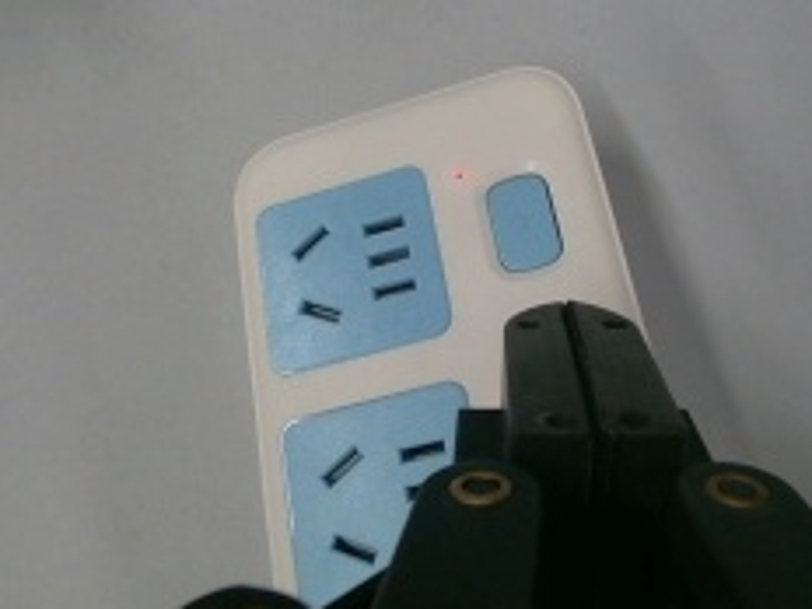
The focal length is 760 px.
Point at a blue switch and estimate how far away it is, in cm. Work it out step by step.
Pixel: (523, 222)
Opposite edges: (490, 231), (555, 215)
Size in the image = √((555 − 490)² + (231 − 215)²) = 67 px
Physical size ≈ 1.2 cm
Depth = focal length × physical size / size in the image = 760 × 1.2 / 67 = 13.6 cm
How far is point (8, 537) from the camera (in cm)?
17.2
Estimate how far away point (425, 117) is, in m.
0.146
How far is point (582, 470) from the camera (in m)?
0.074
